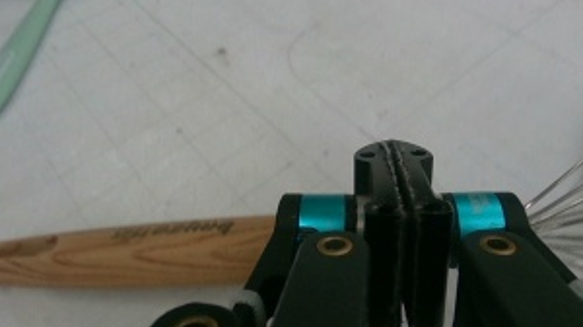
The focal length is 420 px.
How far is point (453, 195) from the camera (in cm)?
8.6
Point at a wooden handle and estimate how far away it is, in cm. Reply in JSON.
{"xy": [195, 252], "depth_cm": 11.9}
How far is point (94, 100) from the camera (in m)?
0.192
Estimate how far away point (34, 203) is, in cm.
15.9
